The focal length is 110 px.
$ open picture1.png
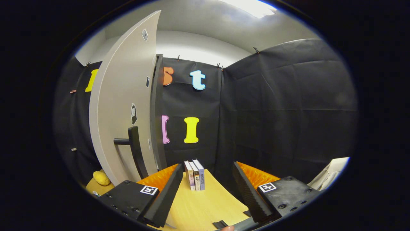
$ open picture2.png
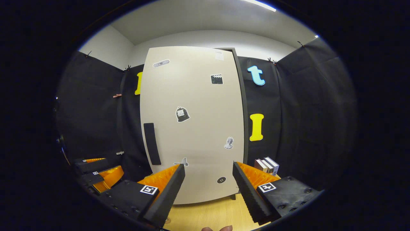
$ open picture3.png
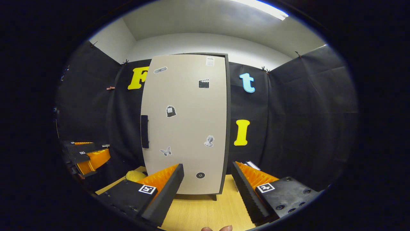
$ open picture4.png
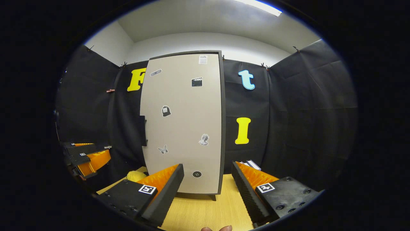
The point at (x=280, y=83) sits 79.1 cm from the camera.
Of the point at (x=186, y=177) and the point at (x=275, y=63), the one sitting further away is the point at (x=275, y=63).
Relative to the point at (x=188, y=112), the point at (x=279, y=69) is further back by 36.9 cm.
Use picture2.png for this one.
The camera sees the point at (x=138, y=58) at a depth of 88.3 cm.
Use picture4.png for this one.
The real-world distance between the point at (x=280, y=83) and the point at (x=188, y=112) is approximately 100.5 cm.
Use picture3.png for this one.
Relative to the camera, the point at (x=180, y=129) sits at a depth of 38.0 cm.
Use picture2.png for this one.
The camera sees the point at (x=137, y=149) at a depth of 85.0 cm.
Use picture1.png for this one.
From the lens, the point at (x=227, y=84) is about 108.1 cm away.
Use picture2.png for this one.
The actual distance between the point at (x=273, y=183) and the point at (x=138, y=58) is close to 154.9 cm.
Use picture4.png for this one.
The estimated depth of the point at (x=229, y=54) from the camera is 102.8 cm.
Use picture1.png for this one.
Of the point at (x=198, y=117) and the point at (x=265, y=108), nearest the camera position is the point at (x=265, y=108).
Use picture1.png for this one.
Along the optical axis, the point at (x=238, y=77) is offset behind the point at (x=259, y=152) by 25.5 cm.
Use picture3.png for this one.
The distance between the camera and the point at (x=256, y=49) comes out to 111.1 cm.
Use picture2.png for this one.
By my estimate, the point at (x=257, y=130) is 91.4 cm from the camera.
